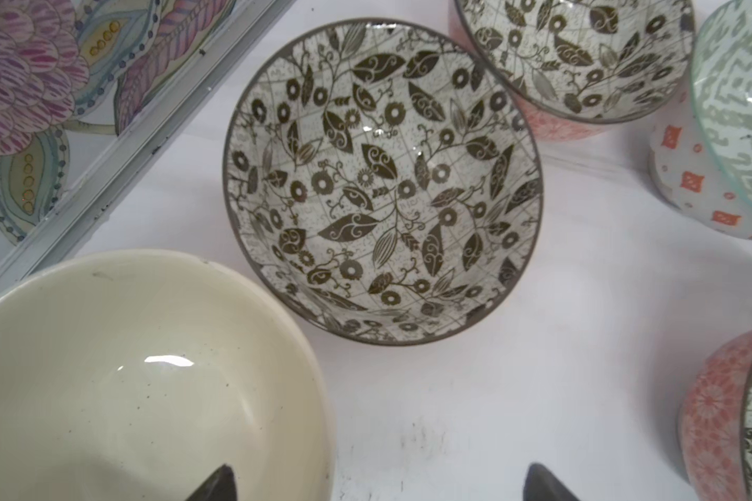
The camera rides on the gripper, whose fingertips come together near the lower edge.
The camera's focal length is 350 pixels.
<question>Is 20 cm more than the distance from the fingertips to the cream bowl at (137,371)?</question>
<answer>Yes</answer>
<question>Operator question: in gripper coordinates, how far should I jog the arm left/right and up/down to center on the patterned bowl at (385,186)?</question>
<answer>0.4 cm right, then 5.0 cm up.</answer>
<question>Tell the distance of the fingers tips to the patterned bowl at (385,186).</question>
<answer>Roughly 12.7 cm.</answer>
